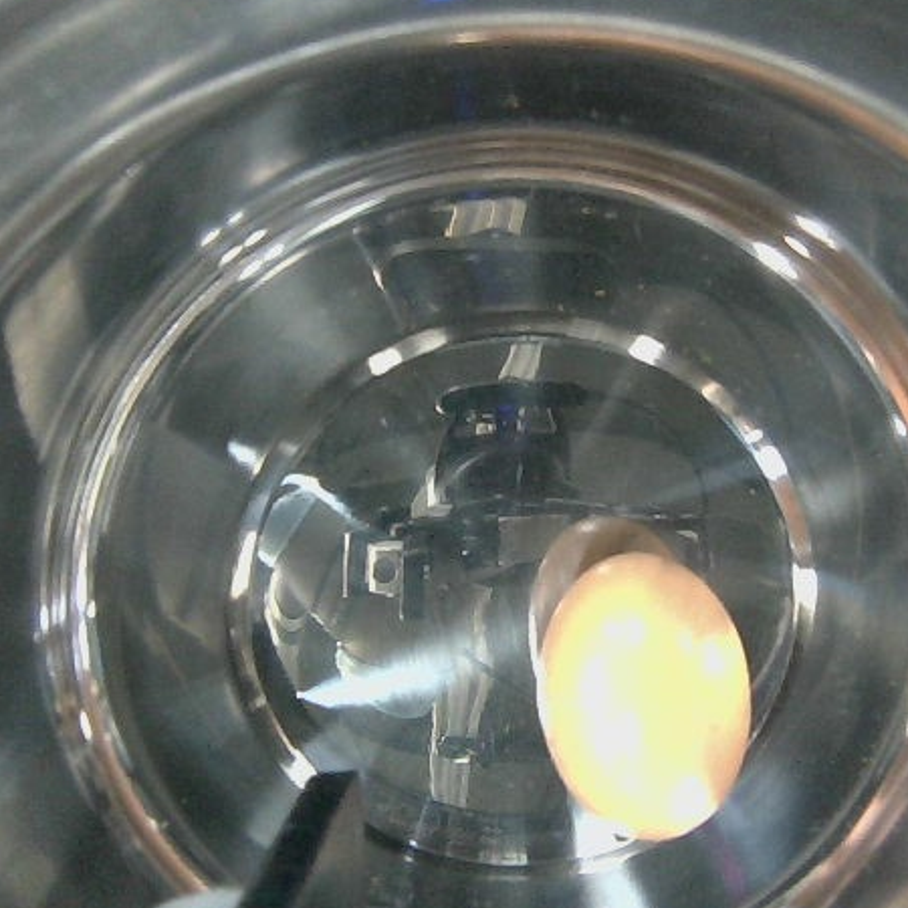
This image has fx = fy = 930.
- Say the move that gets the fingers lined up with the egg seen at (640, 687). (in centimeters)
- Right by 0.0 centimeters / up by 1.7 centimeters.
